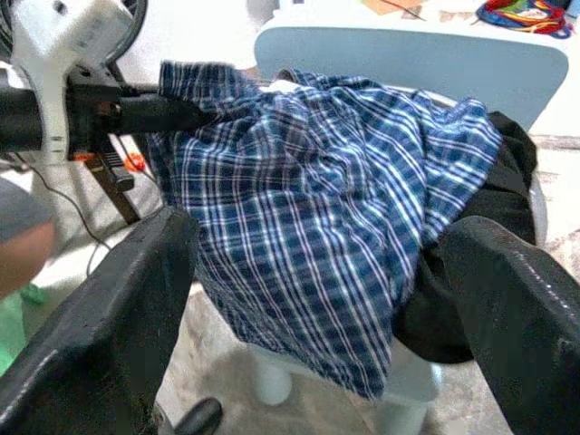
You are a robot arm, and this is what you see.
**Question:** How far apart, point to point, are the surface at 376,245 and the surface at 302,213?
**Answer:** 0.056 m.

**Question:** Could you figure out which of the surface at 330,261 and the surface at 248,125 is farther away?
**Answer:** The surface at 248,125.

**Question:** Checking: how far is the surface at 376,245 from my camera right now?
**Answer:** 0.251 m.

